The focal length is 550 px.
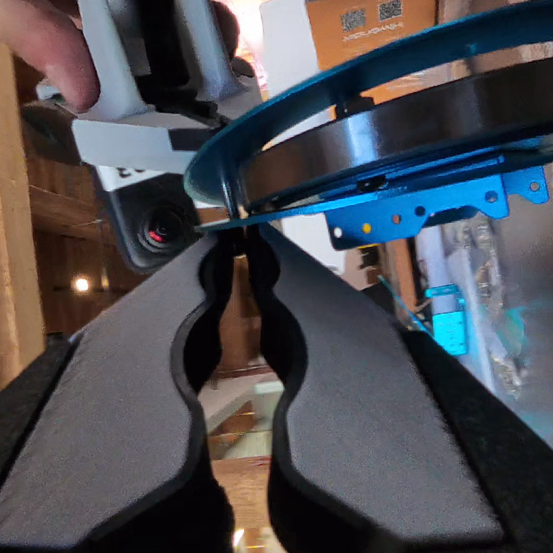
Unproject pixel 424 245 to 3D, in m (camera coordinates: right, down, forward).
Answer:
(0.144, -0.032, 0.551)

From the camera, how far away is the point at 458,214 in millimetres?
145

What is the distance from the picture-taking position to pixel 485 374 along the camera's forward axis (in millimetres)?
428

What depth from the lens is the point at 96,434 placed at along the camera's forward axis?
7.5 cm

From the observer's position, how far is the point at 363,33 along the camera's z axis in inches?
15.54

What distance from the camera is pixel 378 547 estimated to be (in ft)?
0.213

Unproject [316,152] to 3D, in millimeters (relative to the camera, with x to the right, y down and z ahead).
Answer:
(7, -23, 101)

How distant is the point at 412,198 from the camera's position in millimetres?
131

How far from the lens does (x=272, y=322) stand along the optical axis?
106 mm

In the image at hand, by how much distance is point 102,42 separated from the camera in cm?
15.6

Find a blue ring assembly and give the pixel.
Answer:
(516, 22)
